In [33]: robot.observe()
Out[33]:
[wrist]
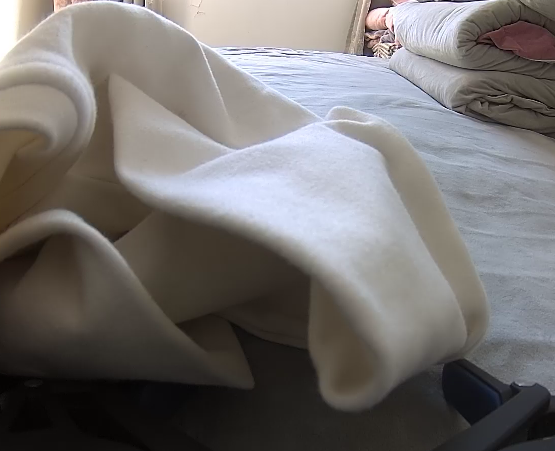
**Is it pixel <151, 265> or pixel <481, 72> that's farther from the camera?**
pixel <481, 72>

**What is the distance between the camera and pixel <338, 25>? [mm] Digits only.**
2170

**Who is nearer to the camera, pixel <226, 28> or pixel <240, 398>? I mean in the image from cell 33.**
pixel <240, 398>

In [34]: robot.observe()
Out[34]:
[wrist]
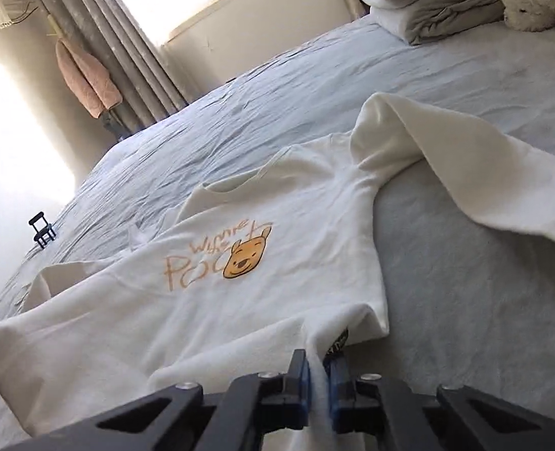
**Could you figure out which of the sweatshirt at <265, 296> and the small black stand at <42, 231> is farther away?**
small black stand

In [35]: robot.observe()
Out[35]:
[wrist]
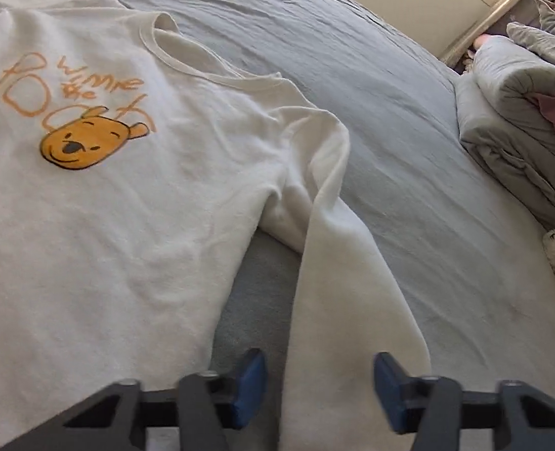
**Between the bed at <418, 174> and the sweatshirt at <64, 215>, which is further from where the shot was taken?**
bed

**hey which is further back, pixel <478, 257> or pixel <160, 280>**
pixel <478, 257>

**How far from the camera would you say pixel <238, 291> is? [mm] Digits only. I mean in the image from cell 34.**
318

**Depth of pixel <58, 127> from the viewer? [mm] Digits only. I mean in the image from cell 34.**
2364

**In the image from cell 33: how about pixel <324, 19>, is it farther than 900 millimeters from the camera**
yep

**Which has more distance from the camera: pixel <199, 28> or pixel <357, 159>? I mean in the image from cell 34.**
pixel <199, 28>

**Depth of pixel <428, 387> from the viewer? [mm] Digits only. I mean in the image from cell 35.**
87

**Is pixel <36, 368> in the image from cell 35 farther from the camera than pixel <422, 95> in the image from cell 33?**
nope

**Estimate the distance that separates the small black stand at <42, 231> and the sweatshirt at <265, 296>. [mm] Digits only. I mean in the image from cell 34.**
1228

